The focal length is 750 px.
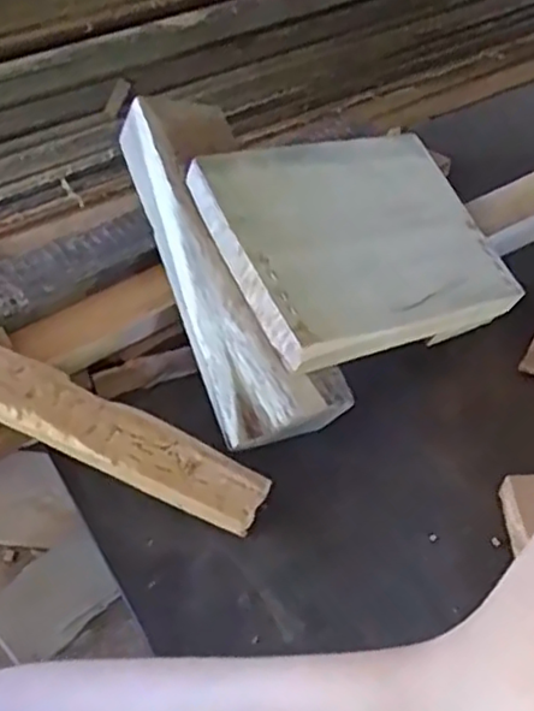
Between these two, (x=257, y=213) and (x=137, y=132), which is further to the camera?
(x=137, y=132)

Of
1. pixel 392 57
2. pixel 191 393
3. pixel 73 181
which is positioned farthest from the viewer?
pixel 392 57

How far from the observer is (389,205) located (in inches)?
18.04

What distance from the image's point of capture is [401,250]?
44.6 centimetres

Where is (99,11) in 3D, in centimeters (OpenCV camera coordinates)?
(-31.4, -64.5, 137.1)

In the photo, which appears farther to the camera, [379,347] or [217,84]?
[217,84]

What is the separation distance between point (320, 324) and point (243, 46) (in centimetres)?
123.0

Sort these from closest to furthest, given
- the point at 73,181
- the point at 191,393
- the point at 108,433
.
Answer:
the point at 108,433 < the point at 191,393 < the point at 73,181

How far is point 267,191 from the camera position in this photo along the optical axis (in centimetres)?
43.6

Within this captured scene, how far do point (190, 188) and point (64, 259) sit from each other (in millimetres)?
100

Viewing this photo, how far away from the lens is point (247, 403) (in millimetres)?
410

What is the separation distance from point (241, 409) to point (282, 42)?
127.4 cm

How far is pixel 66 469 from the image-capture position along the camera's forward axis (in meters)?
0.418

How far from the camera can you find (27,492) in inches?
48.97

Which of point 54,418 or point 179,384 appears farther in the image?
point 179,384

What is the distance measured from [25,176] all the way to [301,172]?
98.9cm

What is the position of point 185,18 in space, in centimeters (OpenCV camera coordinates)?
(-15.5, -64.4, 140.5)

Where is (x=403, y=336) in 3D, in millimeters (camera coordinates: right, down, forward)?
(79, -11, 439)

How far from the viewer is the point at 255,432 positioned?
0.407 metres

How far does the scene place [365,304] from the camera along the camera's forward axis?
41.9 cm

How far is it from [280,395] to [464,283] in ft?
0.458

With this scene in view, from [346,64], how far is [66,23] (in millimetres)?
576

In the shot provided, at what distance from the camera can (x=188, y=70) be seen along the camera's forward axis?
1.445 metres
